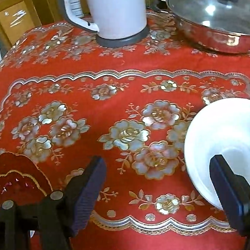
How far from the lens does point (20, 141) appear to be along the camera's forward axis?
12.42 inches

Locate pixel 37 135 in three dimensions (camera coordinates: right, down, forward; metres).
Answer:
(-0.161, 0.021, 0.313)

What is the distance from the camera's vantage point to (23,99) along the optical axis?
37.3 centimetres

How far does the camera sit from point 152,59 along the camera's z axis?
1.176 feet

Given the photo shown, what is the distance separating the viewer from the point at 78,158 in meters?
0.275

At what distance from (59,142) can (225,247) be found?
0.952ft

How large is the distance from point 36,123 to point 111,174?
0.181m

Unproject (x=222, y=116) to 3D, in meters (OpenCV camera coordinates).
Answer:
(0.122, -0.010, 0.210)

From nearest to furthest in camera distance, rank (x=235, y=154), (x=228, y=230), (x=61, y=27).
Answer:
(x=228, y=230) < (x=235, y=154) < (x=61, y=27)

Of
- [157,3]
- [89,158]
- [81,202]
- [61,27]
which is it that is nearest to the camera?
[81,202]

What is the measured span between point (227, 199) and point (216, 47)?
1.077 feet

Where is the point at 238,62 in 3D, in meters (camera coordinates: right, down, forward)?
(0.233, -0.128, 0.314)

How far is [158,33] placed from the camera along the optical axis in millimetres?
409

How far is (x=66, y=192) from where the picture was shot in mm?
85

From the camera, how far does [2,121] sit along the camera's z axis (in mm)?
356

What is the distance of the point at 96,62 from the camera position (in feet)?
1.260

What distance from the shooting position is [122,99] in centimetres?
31.8

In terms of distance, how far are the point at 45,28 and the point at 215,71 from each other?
1.906 ft

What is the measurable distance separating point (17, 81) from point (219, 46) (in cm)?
48.6

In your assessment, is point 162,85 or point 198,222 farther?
point 162,85

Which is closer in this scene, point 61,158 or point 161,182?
point 161,182

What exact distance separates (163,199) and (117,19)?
13.93 inches

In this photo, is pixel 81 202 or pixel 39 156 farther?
pixel 39 156
